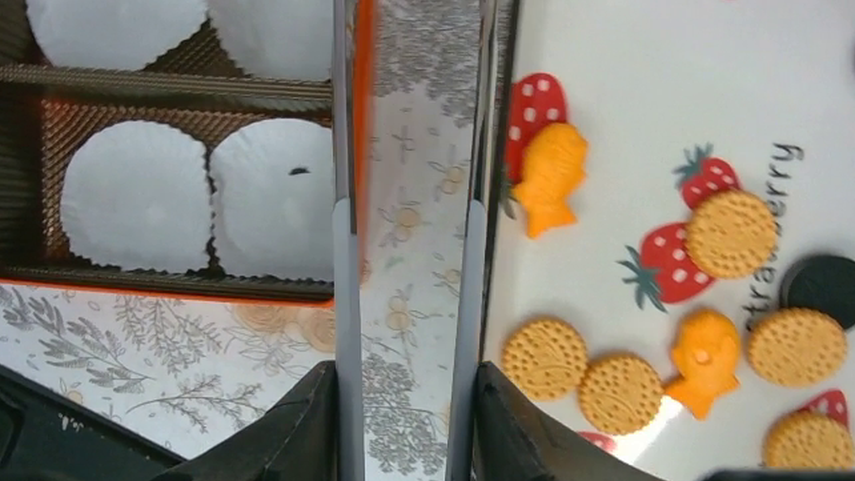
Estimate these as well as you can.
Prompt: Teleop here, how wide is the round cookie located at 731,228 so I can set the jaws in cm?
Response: ~4.8cm

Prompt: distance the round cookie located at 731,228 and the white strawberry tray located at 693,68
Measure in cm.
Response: ~9.1cm

